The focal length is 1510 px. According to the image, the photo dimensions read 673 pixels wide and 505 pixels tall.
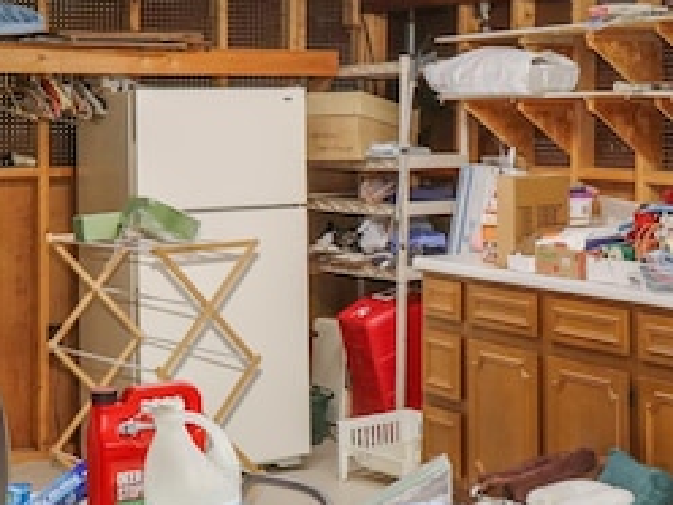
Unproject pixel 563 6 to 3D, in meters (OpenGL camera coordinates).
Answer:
(0.94, 1.02, -6.25)

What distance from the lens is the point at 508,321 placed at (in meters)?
5.27

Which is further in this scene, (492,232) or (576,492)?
(492,232)

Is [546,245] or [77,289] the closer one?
[546,245]

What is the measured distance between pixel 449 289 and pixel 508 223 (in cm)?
35

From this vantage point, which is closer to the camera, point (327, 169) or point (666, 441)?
point (666, 441)

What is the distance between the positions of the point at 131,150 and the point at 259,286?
0.77 meters

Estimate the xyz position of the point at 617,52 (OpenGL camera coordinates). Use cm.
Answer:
(104, 74, -558)

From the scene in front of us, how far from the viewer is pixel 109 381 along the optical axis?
6.20 metres

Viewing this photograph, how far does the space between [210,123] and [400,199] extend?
2.74 feet

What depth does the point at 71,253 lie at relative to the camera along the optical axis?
6745mm

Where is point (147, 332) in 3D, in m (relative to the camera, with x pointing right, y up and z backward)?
(-0.75, -0.33, -6.26)

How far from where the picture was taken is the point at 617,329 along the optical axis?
475 centimetres

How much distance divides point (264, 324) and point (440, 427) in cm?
110

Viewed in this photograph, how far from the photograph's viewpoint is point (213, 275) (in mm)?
6379

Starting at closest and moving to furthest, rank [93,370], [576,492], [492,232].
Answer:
[576,492]
[492,232]
[93,370]

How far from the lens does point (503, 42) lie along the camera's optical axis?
6317mm

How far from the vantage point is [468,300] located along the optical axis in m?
5.51

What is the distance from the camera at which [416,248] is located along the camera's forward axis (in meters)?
6.48

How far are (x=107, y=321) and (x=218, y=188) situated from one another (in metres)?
0.73

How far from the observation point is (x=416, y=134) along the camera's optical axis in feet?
23.6

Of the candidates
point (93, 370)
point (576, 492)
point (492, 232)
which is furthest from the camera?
point (93, 370)

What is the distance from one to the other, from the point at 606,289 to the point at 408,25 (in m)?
2.85
